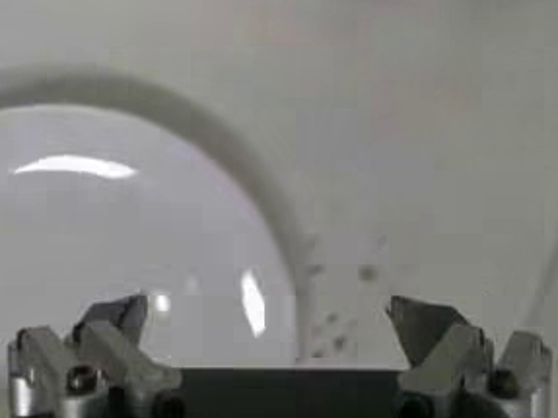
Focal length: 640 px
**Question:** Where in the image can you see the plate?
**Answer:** 2,265

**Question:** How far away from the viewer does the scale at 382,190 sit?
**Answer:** I can't see the scale here.

